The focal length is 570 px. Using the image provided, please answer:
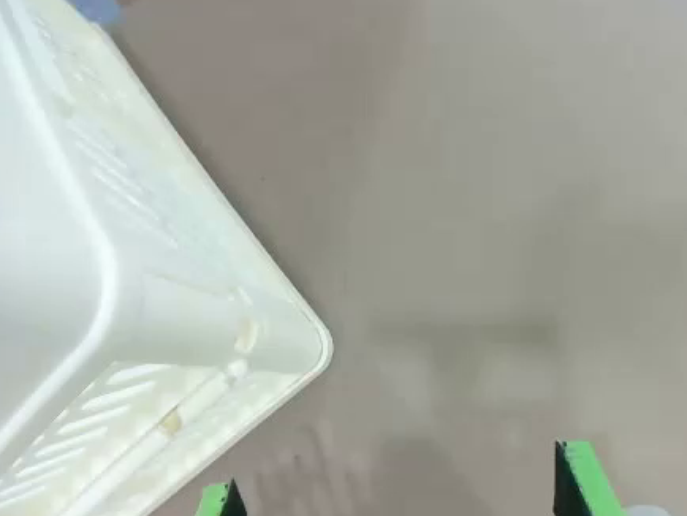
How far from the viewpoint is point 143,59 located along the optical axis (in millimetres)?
313

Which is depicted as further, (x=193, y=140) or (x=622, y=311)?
(x=193, y=140)

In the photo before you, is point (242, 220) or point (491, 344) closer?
point (491, 344)

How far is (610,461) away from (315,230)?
17.0 centimetres

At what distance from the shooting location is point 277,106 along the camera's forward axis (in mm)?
286

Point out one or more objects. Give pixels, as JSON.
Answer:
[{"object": "Shopping basket", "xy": [111, 280]}]

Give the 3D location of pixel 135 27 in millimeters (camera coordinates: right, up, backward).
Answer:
(-129, 143, -321)

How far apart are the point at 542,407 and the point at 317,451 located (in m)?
0.101

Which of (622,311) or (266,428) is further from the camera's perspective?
(266,428)

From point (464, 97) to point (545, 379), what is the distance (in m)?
0.137

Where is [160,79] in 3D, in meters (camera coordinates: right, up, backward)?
(-0.104, 0.102, -0.306)

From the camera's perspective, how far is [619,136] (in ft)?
0.809

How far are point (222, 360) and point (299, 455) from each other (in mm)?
107

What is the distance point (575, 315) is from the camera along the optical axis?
235 millimetres

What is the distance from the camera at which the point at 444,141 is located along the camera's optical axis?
26.4 centimetres

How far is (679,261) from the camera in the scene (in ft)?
0.751

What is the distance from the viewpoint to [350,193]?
26.8 centimetres

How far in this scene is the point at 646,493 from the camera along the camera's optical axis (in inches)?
8.34
